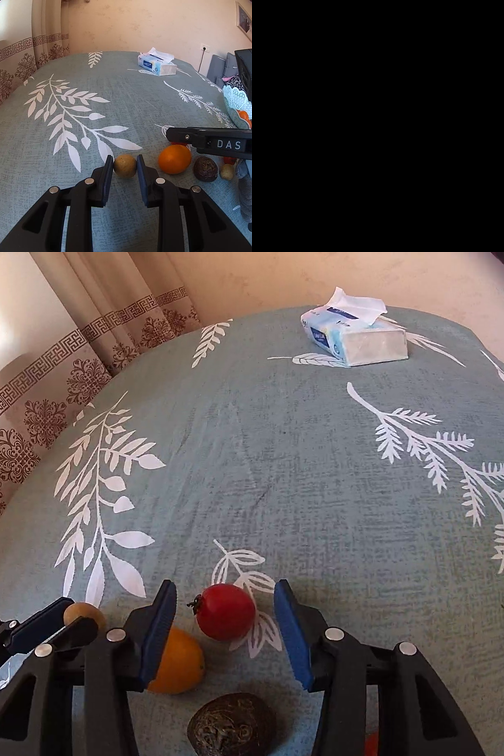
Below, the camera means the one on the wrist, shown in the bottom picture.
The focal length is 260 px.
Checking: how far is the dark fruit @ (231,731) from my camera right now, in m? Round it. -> It's about 0.08 m away.
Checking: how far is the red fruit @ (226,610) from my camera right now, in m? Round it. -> It's about 0.11 m away.
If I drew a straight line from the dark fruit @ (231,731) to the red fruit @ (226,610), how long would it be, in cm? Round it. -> It comes to 6 cm.
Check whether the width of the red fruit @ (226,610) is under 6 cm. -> yep
